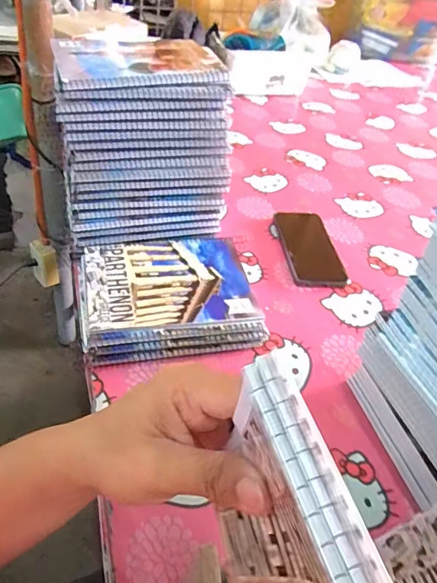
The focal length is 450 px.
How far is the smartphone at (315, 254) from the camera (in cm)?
67.8
